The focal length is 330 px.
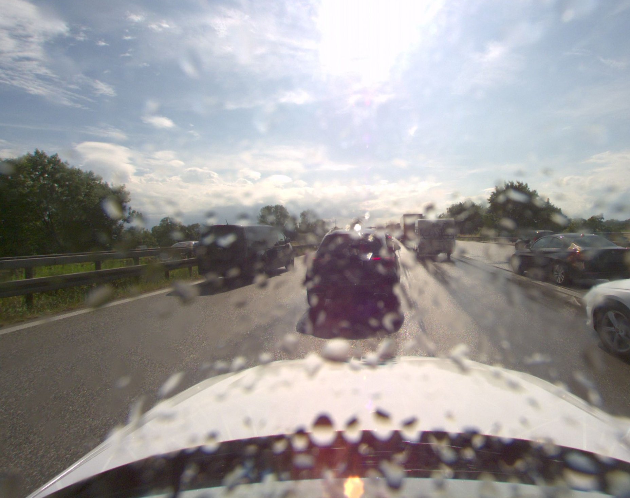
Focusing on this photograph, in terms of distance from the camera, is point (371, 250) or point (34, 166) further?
point (34, 166)

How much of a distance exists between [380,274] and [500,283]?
16.6 feet

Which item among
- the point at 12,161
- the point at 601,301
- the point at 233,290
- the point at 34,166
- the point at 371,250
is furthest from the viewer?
the point at 34,166

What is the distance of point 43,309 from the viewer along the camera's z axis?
817cm

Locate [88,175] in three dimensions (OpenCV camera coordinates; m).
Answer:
(-21.68, -7.22, 35.78)

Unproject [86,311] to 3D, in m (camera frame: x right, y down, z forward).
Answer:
(-4.72, 1.28, 7.91)

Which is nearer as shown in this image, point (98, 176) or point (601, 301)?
point (601, 301)

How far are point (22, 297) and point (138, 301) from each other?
229cm

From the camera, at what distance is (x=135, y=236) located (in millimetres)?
82425

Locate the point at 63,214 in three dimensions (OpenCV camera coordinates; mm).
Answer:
(-27389, -4007, 41515)

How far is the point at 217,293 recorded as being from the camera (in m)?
9.56

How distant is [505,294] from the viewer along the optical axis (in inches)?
291

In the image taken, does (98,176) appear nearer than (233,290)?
No

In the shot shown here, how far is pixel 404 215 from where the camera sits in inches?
1679

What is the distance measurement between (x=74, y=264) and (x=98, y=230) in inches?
1298

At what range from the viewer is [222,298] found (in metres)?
8.73

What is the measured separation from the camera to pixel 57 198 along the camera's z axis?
107 ft

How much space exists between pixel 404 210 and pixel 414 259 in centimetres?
2577

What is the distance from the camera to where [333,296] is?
6127 millimetres

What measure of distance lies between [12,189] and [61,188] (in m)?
3.01

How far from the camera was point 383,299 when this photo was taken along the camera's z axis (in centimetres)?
579

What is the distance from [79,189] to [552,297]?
38539mm

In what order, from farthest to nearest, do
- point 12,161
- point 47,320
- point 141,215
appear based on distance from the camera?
point 141,215, point 12,161, point 47,320
